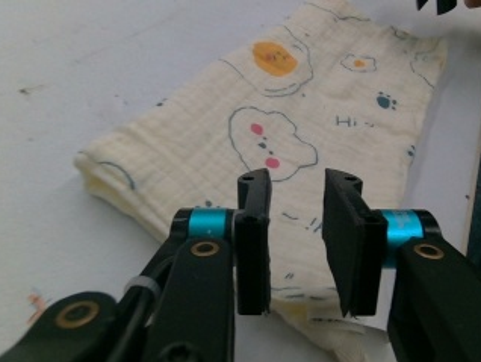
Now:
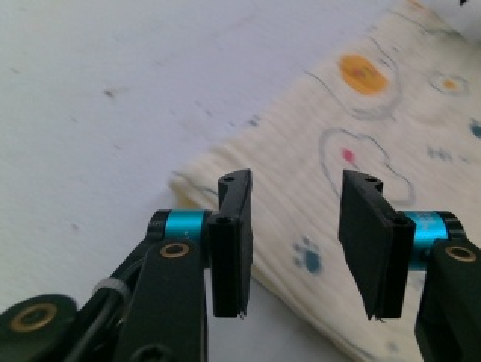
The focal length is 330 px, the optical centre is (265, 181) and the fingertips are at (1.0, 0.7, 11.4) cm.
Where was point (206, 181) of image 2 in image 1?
[107, 156]
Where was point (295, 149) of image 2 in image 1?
[201, 125]
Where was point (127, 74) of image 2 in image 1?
[44, 73]
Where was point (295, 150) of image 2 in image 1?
[201, 126]
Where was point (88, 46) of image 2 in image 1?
[4, 49]
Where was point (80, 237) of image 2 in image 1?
out of view
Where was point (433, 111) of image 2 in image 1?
[342, 87]
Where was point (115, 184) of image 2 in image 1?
[27, 172]
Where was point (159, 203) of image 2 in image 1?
[71, 185]
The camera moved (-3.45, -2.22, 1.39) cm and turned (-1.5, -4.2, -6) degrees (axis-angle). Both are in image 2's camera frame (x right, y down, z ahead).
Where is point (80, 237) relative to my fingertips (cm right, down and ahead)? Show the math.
In image 1: out of view, so can't triangulate
Depth ≈ 13.8 cm
Right of the camera = (x - centre x) × depth / focal length = (80 - 265) × 13.8 / 330 = -7.7 cm
Down from the camera = (y - centre y) × depth / focal length = (237 - 181) × 13.8 / 330 = 2.3 cm
Offset = (right, down, depth) - fingertips = (-7.7, 2.3, 13.8) - (1.0, 0.7, 11.4) = (-8.7, 1.6, 2.4) cm
Between the fingers? no
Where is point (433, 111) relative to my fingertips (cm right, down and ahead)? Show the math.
In image 1: (342, 87)
Lens distortion: small
Corrected for the turn = (342, 87) rotated by (1.5, 4.2, 6) degrees = (379, 86)
Parallax in x = 379 - 433 = -54 px
Pixels from centre = 379 - 265 = 114 px
Depth = (focal length × move right - pixels from centre × move ahead) / parallax = (330 × (-3.45) - 114 × 1.39) / (-54) = (-1138.5 - 158.46) / (-54) = -1296.96 / (-54) = 24.0 cm
Right of the camera ≈ 12.3 cm
Down from the camera ≈ -5.2 cm
Offset = (right, down, depth) - fingertips = (12.3, -5.2, 24.0) - (1.0, 0.7, 11.4) = (11.3, -5.9, 12.6) cm
Between the fingers? no
